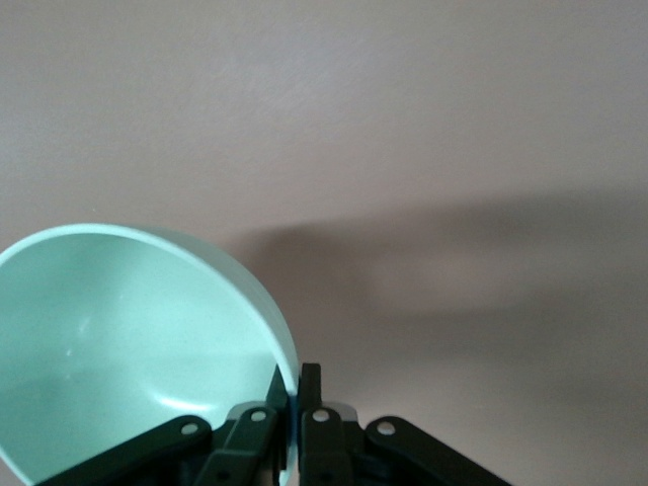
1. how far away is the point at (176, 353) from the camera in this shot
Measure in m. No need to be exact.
0.19 m
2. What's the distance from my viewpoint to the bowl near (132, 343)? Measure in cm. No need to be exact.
18 cm
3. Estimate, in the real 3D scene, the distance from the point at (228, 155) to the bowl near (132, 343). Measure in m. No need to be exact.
0.13 m
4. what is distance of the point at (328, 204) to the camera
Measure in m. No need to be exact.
0.25 m
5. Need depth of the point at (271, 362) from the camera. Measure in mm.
178 mm
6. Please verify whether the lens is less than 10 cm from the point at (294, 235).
no
